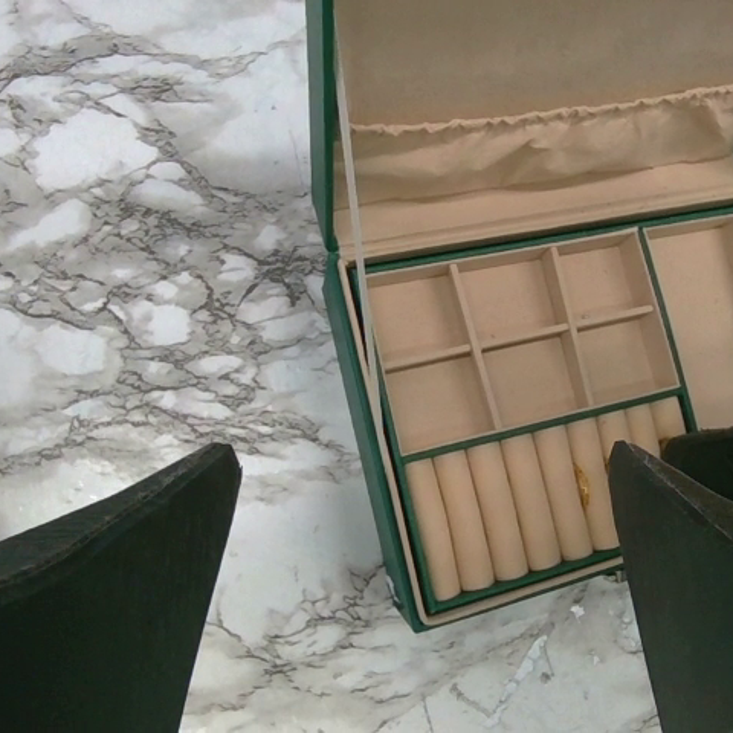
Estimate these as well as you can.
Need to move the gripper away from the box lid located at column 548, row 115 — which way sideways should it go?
Left

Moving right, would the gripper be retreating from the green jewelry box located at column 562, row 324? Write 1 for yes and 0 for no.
0

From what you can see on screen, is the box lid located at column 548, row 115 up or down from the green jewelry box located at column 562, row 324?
Up

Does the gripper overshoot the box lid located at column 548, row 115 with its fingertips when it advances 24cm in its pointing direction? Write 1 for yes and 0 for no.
1

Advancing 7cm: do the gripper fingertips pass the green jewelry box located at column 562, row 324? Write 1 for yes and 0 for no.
0

